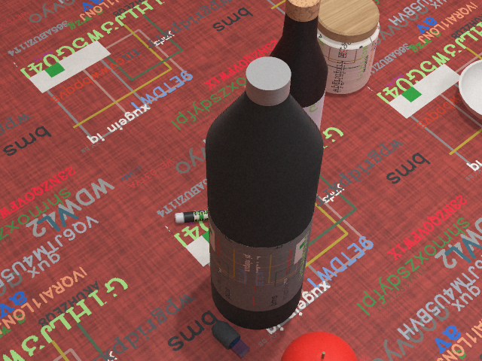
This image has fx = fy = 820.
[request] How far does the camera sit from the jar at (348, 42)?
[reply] 0.869 meters
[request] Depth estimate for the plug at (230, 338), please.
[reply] 0.753 meters
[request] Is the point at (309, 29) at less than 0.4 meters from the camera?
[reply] no
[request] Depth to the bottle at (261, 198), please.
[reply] 0.588 meters
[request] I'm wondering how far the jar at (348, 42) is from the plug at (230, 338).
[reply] 0.338 meters
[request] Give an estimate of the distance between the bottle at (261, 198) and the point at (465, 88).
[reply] 0.435 meters
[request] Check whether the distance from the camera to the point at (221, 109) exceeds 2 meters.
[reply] no
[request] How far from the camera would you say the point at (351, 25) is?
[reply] 0.866 meters
